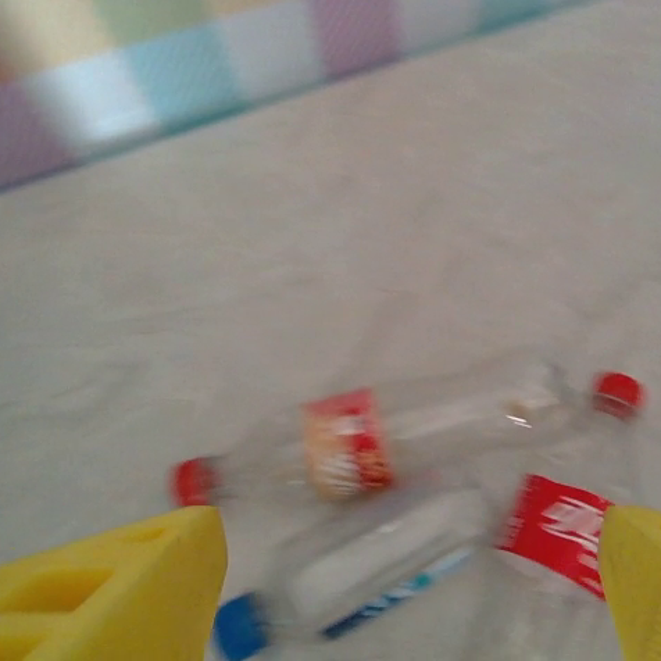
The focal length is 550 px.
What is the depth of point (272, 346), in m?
0.407
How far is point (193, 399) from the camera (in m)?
0.390
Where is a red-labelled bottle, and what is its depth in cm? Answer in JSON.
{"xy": [561, 529], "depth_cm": 27.5}
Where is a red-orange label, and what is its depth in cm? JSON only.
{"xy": [347, 445], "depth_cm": 30.2}
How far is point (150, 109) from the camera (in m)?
0.527
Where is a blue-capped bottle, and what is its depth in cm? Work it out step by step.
Position in the image: (346, 571)
Endpoints: (323, 522), (375, 617)
Span in the image = √((375 − 323)² + (617 − 522)²) = 108 px
Physical span ≈ 5.6 cm
Depth = focal length × physical span / span in the image = 550 × 5.6 / 108 = 28.5 cm
